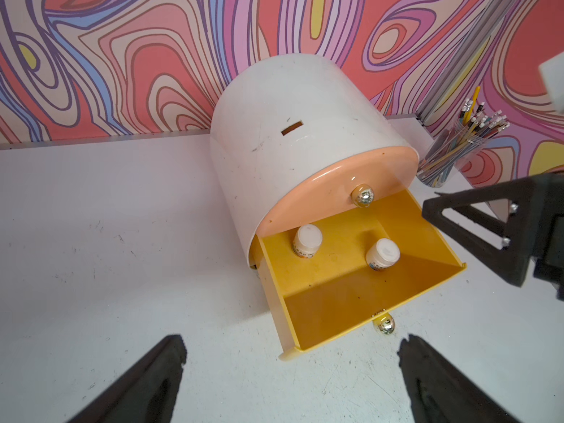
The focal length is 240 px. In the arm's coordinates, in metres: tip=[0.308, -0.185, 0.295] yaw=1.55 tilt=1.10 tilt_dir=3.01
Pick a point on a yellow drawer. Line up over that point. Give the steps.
Yellow drawer: pixel (326, 293)
Where the gripper would land: (245, 384)
Error right in the picture ≈ 0.083 m
Error up in the picture ≈ 0.084 m
Picture right, in the arm's axes = (cos(yaw), sin(yaw)) = (cos(1.55), sin(1.55)) = (0.021, 1.000)
Picture up, in the arm's axes = (-sin(yaw), cos(yaw)) = (-1.000, 0.021)
Move = error right × picture right + error up × picture up = 0.083 × (0.021, 1.000) + 0.084 × (-1.000, 0.021) = (-0.082, 0.085) m
Goal = tip + move = (0.308, -0.185) + (-0.082, 0.085) = (0.226, -0.100) m
Distance to move = √((-0.082)² + 0.085²) = 0.118 m
Lined up before the move (within 0.02 m)? 0.118 ≥ 0.02, so no
